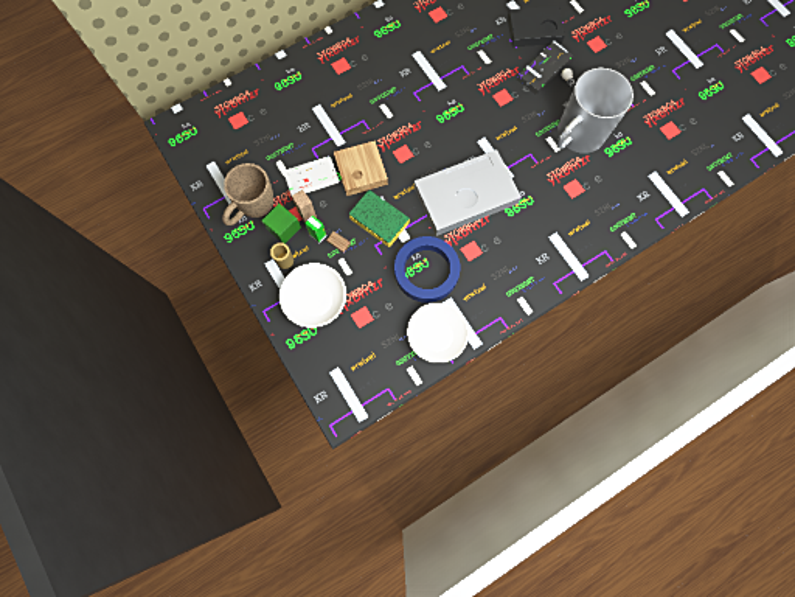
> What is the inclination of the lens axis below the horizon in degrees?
approx. 75 degrees
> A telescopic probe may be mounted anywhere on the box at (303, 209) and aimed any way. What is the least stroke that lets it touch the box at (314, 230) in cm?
approx. 1.5 centimetres
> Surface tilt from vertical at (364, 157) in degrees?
approx. 90 degrees
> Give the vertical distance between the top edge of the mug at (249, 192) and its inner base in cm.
approx. 6.2 centimetres
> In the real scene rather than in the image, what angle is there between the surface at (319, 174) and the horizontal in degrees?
approx. 0 degrees
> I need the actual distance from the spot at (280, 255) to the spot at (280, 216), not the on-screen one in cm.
approx. 6.5 centimetres
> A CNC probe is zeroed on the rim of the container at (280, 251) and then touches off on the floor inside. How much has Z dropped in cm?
approx. 3.5 centimetres
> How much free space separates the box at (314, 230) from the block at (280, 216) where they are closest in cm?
approx. 2.1 centimetres
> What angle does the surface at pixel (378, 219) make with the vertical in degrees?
approx. 89 degrees
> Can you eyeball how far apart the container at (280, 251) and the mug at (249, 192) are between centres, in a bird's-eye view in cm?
approx. 12.2 centimetres
